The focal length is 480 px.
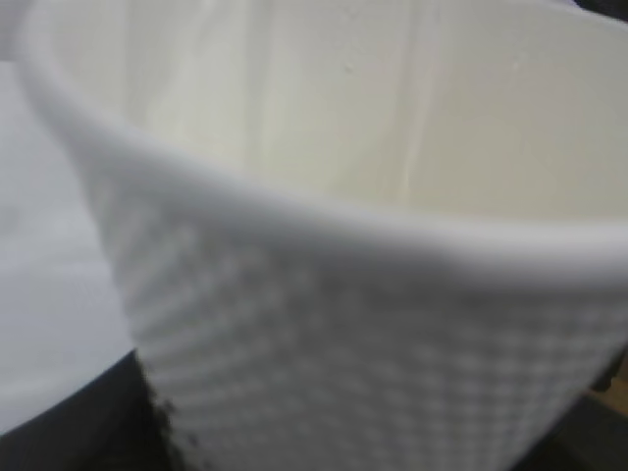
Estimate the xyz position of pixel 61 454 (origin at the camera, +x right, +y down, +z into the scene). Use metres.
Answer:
(-0.033, 0.030, 0.063)

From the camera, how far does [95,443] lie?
6.7 centimetres

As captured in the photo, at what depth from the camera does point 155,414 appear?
0.269 feet

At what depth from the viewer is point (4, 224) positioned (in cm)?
26.0

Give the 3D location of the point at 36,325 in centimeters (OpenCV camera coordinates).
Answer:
(-12.6, 4.7, 21.9)

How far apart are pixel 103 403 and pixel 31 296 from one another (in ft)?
0.60

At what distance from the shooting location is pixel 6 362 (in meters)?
0.20

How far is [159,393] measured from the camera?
0.08m

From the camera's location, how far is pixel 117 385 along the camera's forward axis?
0.08 metres

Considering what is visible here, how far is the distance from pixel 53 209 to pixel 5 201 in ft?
0.08

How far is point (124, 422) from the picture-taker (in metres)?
0.07

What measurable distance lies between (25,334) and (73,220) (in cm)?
8.3

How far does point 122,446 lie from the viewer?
0.230 ft

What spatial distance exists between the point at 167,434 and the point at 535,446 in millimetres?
62

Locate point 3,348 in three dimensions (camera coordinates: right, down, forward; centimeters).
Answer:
(-13.2, 5.3, 20.4)

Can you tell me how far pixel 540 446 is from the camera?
0.07m
